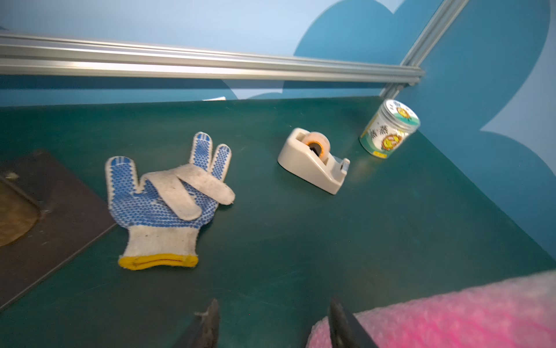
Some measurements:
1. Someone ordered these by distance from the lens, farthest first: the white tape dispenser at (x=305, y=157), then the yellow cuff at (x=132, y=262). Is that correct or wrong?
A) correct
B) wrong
A
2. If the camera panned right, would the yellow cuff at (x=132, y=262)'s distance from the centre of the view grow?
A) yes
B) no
A
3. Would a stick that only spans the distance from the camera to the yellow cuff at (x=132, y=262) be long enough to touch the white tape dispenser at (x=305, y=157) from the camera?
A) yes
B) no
B
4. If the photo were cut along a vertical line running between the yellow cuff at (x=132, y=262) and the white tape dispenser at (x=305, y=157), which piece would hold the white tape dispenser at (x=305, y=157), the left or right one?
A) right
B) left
A
